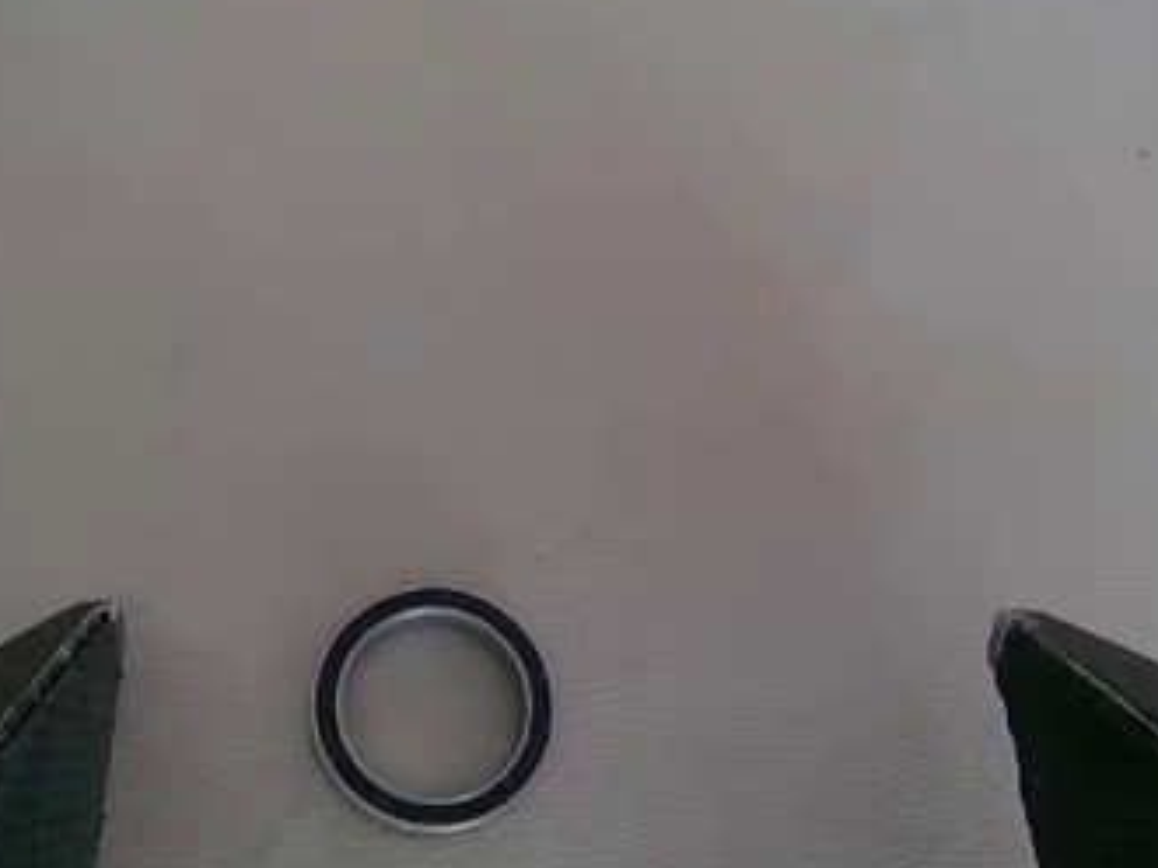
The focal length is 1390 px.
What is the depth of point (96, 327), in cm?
12.1
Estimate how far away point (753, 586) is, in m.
0.12
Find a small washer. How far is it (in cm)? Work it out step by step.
Position in the image: (449, 610)
Edge pixels: (432, 589), (432, 831)
Size in pixels = 831 − 589 = 242 px
Physical size ≈ 1.9 cm
Distance from the camera = focal length × physical size / size in pixels = 1390 × 1.9 / 242 = 10.9 cm
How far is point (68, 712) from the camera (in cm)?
8.9
